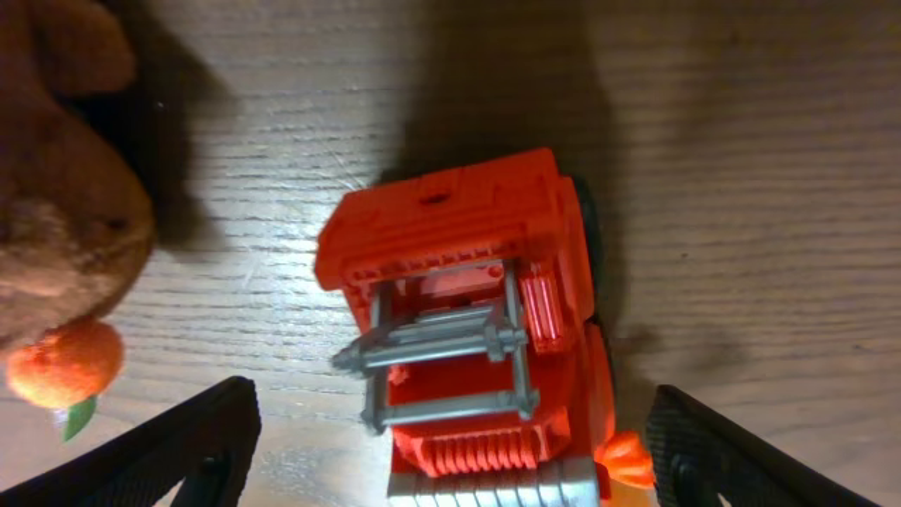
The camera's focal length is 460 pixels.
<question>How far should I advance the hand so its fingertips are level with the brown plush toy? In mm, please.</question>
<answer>22 mm</answer>
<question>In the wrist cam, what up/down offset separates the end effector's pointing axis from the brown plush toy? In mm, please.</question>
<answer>up 36 mm</answer>
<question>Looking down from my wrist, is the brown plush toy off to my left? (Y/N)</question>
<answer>Y</answer>
